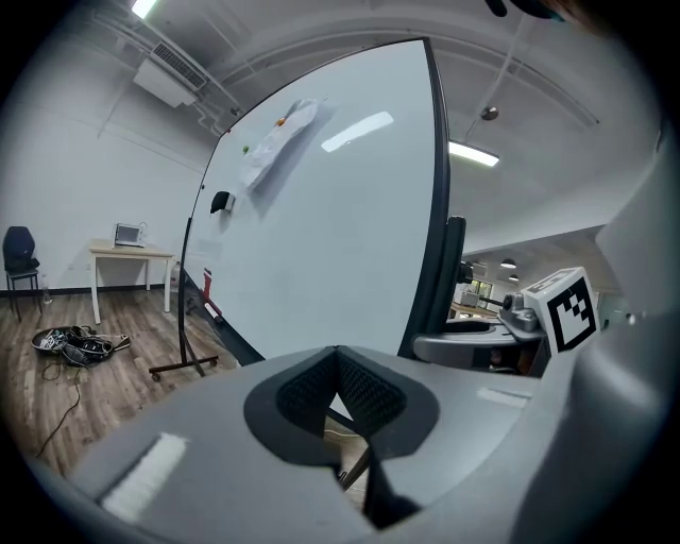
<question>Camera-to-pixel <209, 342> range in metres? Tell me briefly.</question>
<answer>1.26 metres or so.</answer>
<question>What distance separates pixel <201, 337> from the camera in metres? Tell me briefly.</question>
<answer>Depth: 1.28 metres.</answer>
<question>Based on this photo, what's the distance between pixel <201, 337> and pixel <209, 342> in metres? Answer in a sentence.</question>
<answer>It comes to 0.14 metres.</answer>
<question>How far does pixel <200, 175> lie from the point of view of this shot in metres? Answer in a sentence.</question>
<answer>The depth is 2.05 metres.</answer>
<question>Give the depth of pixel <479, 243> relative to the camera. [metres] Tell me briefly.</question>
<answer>Estimated at 3.35 metres.</answer>
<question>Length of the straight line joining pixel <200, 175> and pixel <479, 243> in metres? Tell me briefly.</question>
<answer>Straight line: 6.32 metres.</answer>
